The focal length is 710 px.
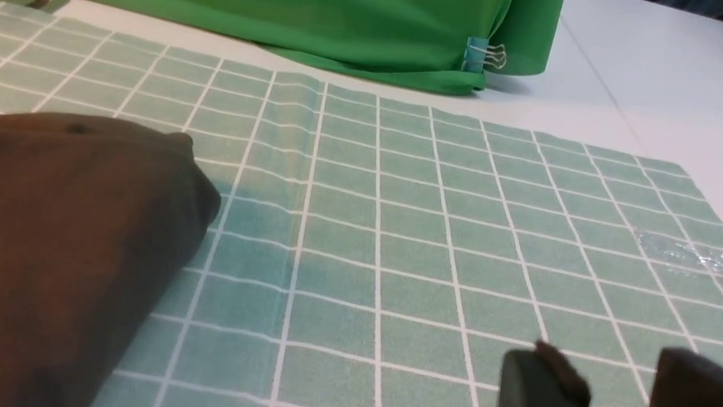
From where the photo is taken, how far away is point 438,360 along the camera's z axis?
0.361 m

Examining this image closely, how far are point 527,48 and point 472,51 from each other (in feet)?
0.175

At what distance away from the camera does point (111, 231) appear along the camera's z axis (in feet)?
1.040

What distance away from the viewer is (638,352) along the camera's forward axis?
407mm

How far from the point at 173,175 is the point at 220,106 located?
0.194 metres

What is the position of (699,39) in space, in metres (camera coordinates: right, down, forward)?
(0.523, -0.254, 1.121)

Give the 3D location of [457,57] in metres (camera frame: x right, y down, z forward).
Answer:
(0.088, -0.134, 0.652)

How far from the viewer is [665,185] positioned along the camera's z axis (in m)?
0.618

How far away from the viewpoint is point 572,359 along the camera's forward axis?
15.17 inches

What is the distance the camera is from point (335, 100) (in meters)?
0.606

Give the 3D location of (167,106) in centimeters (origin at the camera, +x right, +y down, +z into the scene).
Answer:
(-14.4, -7.2, 52.3)

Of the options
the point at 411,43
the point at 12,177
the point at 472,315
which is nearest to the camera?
the point at 12,177

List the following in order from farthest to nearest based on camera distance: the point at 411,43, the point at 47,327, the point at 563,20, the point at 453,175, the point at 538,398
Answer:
the point at 563,20
the point at 411,43
the point at 453,175
the point at 47,327
the point at 538,398

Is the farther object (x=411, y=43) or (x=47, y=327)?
(x=411, y=43)

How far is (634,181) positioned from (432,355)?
0.328 meters

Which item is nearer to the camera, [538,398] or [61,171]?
[538,398]

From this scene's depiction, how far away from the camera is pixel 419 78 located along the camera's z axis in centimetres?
66.6

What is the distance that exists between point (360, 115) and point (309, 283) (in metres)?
0.235

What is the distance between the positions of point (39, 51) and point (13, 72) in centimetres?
4.6

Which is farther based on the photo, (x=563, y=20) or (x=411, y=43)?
(x=563, y=20)

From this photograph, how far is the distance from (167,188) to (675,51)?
89.2cm

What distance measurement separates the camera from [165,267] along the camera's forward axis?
0.335 m

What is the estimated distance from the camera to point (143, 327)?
1.085ft
